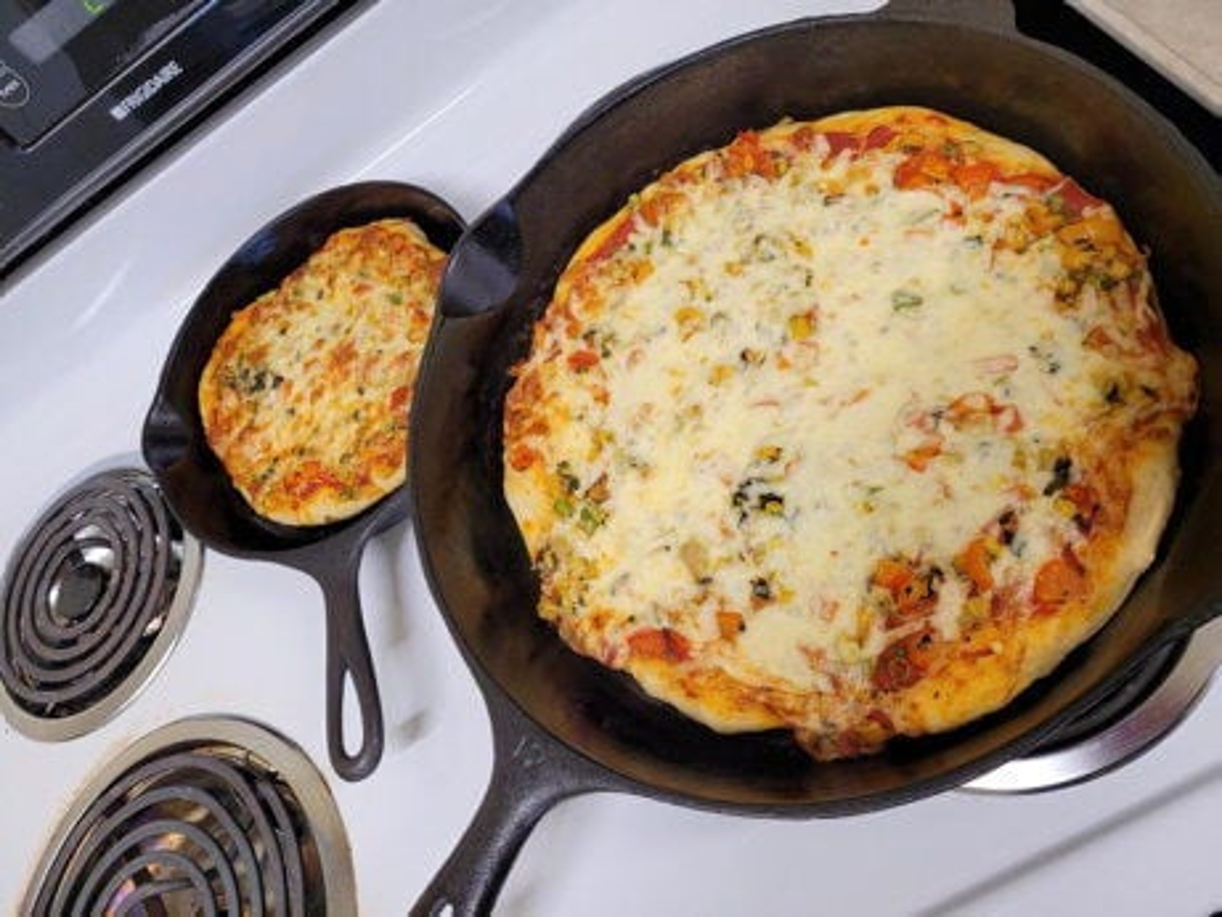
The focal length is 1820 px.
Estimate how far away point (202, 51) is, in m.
0.839
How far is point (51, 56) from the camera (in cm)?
80.7
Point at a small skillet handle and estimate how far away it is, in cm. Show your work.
Position in the image: (348, 669)
Endpoints: (337, 552), (359, 777)
Size in the image = sqrt((359 - 337)^2 + (777 - 552)^2) = 226 px
Actual size ≈ 9.7 cm
Distance from the camera = focal length * actual size / size in the image = 1820 * 9.7 / 226 = 78.1 cm
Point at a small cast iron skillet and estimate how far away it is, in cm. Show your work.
Position in the image: (213, 486)
Endpoints: (277, 221), (345, 777)
Size in the image = sqrt((345 - 277)^2 + (777 - 221)^2) = 560 px
Actual size ≈ 27.1 cm
Distance from the camera = focal length * actual size / size in the image = 1820 * 27.1 / 560 = 88.1 cm
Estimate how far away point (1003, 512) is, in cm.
70.4
